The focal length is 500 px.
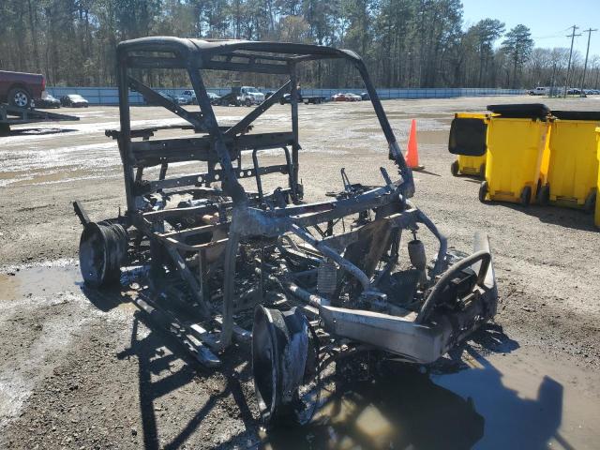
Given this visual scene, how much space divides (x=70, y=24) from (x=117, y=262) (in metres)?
71.1

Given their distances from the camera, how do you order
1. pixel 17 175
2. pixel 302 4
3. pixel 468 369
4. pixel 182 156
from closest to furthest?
pixel 468 369 < pixel 182 156 < pixel 17 175 < pixel 302 4

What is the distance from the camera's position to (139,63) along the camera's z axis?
15.5 feet

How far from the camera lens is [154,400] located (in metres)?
3.34

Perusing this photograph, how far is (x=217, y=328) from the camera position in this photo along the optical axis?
4.15 metres

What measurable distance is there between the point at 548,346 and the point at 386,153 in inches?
424

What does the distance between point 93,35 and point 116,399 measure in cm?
7256

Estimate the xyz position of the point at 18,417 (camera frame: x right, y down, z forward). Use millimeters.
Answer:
(-1819, 1244, 3211)

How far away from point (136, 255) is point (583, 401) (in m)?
4.53

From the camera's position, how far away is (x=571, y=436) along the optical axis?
2988 millimetres

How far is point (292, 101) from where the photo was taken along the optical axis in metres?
5.54

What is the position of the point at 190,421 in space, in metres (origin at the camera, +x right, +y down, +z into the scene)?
(-0.69, 1.23, 3.12)

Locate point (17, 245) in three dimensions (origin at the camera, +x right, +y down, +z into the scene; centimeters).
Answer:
(-373, 27, 656)

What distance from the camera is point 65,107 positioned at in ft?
141

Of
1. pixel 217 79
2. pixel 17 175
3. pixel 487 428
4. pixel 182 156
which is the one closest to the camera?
pixel 487 428

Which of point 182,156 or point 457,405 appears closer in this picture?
point 457,405

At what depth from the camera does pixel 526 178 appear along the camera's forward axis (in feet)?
27.3

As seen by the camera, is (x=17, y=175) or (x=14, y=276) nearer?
(x=14, y=276)

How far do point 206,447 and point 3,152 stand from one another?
15.4 meters

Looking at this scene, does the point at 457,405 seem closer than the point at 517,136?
Yes

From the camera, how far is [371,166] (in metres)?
11.9

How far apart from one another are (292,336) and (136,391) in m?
1.37

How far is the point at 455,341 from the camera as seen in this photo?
300cm
